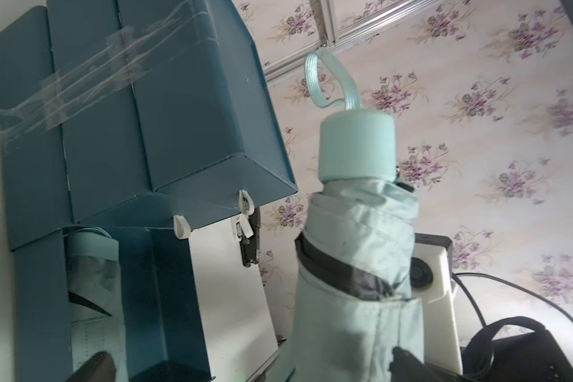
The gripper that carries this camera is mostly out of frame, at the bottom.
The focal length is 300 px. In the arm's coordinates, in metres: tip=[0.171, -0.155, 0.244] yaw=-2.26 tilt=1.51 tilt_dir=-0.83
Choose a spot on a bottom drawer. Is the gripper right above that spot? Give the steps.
Bottom drawer: at (169, 294)
Spot straight below the gripper: left of the picture
Gap right in the picture ≈ 0.168 m
Gap up in the picture ≈ 0.208 m
Picture right, in the arm's axes = (cos(yaw), sin(yaw)) = (cos(-2.26), sin(-2.26)) = (-0.636, -0.772)
Picture up, in the arm's axes = (-sin(yaw), cos(yaw)) = (0.772, -0.636)
Move = gap right × picture right + gap up × picture up = 0.168 × (-0.636, -0.772) + 0.208 × (0.772, -0.636) = (0.054, -0.262) m
Target = tip + move = (0.171, -0.155) + (0.054, -0.262) = (0.225, -0.417) m
Distance to move = √(0.054² + (-0.262)²) = 0.268 m
Lined up (within 0.02 m)? 0.268 ≥ 0.02, so no
